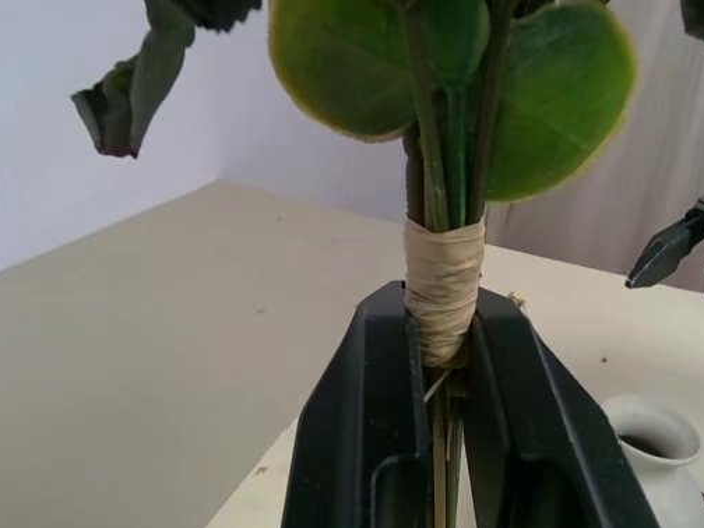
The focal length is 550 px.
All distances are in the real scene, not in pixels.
<question>Please estimate how far the spot at 377,80 lies from the spot at 460,189.</question>
<answer>17 millimetres</answer>
<question>How far apart, point to point, are the spot at 485,365 and the spot at 463,210?</question>
<answer>21 millimetres</answer>
<question>I need to know if the spot at 478,267 is closer than 100 millimetres to the camera. Reply YES or NO.</question>
<answer>YES</answer>
<question>How far off is the spot at 463,210 from whoever took this picture?</question>
<answer>71 millimetres</answer>
<question>Find the depth of the spot at 460,189.</question>
<answer>70 millimetres</answer>
